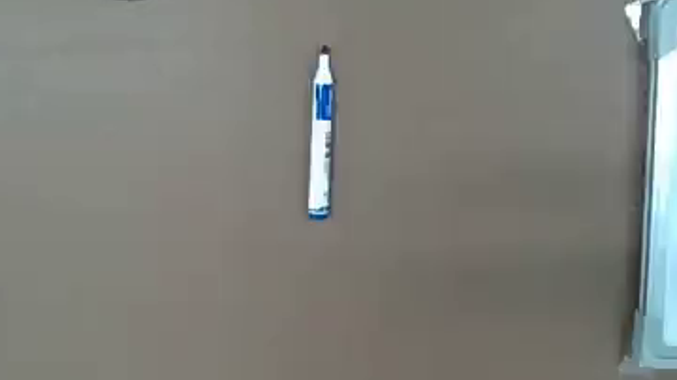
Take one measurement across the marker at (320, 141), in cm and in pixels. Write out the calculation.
True size: about 13.8 cm
Opposite edges: (318, 219), (324, 46)
Size in pixels = sqrt((324 - 318)^2 + (219 - 46)^2) = 173 px
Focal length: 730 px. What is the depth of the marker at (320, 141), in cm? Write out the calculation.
Distance = focal length * true size / size in pixels = 730 * 13.8 / 173 = 58.2 cm
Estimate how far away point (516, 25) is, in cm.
57.4
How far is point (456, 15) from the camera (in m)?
0.574
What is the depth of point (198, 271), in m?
0.605
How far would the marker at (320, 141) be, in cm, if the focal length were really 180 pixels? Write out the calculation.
Distance = focal length * true size / size in pixels = 180 * 13.8 / 173 = 14.4 cm
